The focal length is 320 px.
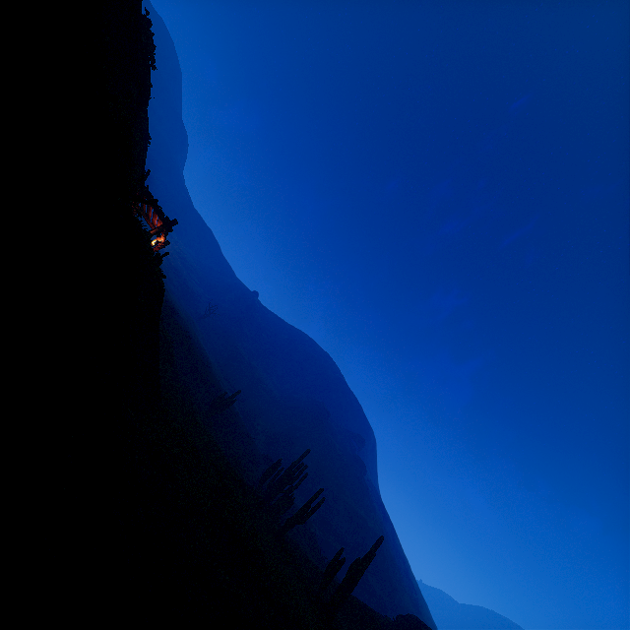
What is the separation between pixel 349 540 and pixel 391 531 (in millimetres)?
30913

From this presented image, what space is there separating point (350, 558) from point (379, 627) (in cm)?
3225

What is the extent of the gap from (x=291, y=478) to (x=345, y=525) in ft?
112

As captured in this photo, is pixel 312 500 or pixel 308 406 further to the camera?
pixel 308 406

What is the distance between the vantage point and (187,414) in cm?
2034

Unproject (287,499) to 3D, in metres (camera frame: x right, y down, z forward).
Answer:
(-2.08, 14.17, 24.19)

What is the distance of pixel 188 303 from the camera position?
250ft

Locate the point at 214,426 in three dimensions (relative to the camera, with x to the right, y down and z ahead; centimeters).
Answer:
(-1077, 1193, 3362)

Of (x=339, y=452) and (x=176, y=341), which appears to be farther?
(x=339, y=452)

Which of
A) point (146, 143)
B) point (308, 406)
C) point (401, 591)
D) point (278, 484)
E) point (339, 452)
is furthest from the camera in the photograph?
point (308, 406)

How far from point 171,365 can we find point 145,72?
1749 cm

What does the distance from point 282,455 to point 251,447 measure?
17.2 metres

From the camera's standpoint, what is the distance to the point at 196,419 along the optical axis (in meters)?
21.6

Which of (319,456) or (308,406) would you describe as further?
(308,406)

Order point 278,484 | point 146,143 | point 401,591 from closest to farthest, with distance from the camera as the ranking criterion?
1. point 146,143
2. point 278,484
3. point 401,591

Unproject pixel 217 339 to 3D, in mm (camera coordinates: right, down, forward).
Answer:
(-22388, 5512, 72000)

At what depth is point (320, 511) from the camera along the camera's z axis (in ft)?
168

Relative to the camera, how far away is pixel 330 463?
2463 inches

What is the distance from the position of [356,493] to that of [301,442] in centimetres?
1515

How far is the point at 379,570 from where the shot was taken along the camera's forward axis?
5025cm

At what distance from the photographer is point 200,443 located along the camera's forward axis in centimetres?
1666

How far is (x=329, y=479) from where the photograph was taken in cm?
5872

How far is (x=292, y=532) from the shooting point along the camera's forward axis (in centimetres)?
3084
